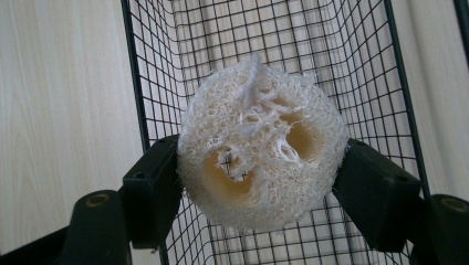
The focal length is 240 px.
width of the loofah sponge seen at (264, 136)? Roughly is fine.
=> Around 6 centimetres, I'd say.
